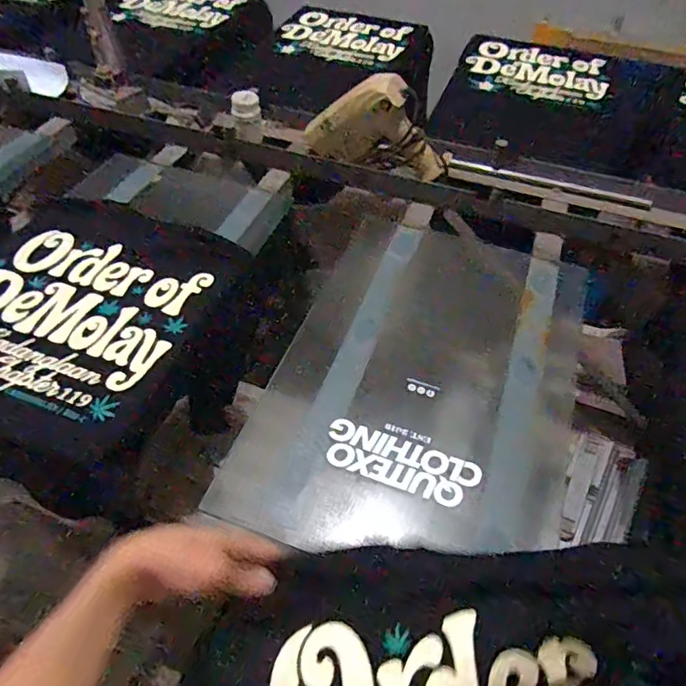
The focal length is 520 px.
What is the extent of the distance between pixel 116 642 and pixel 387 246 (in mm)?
722

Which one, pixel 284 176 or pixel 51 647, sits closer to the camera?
pixel 51 647

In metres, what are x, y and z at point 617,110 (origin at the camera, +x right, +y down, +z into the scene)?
(0.687, -0.581, 1.296)

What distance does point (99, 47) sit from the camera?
3.872 ft

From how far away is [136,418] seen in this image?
2.413 feet

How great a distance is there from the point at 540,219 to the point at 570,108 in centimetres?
51.7

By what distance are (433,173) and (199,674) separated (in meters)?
0.903

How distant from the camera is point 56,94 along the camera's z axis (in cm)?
132.2

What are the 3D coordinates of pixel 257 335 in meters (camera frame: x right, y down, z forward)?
(-0.135, -0.011, 0.821)

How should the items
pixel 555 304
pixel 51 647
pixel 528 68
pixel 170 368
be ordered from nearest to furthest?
pixel 51 647 → pixel 170 368 → pixel 555 304 → pixel 528 68

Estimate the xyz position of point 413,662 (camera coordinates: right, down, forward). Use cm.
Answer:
(5.2, 23.7, 38.3)

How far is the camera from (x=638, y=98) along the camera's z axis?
130.1cm

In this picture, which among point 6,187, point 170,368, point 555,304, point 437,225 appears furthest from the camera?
point 6,187

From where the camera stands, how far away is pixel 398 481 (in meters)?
0.638

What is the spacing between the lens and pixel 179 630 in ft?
1.404

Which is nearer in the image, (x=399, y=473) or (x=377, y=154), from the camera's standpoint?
(x=399, y=473)

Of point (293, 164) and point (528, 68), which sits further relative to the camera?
point (528, 68)

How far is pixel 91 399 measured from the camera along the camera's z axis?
71.1 cm

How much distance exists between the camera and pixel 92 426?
0.699m

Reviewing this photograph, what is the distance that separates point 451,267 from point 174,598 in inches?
26.51

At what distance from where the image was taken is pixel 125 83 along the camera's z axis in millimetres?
1211

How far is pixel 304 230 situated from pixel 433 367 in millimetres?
364

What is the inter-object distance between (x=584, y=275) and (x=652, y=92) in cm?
77.5
